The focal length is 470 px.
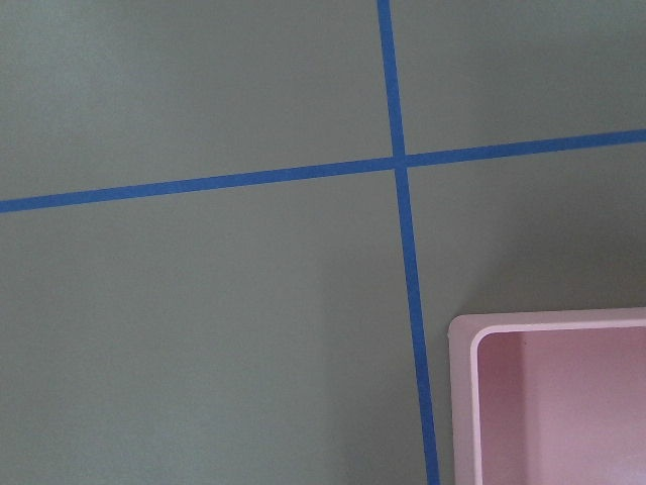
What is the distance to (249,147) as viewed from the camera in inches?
15.12

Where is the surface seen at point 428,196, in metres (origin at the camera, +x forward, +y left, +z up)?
(0.377, -0.084, 0.039)

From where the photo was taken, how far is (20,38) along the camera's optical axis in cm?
39.4

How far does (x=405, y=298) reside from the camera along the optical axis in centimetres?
37.7

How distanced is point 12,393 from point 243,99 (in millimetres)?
313

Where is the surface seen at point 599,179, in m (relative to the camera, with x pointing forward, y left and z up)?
(0.372, -0.218, 0.052)

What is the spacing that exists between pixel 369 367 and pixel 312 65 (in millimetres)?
249

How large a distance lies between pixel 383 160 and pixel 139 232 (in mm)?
208

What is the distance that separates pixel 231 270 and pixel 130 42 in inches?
8.14

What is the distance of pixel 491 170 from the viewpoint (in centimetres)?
37.5

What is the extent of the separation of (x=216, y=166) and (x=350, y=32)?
0.504 ft

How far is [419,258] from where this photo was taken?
1.238ft

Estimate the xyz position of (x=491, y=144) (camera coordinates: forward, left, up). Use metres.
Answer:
(0.375, -0.134, 0.080)

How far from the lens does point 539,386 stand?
0.370 m

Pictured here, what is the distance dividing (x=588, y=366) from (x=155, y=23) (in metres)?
0.446

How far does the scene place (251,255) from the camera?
383mm

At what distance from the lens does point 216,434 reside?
38.3 cm

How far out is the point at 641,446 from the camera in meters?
0.365
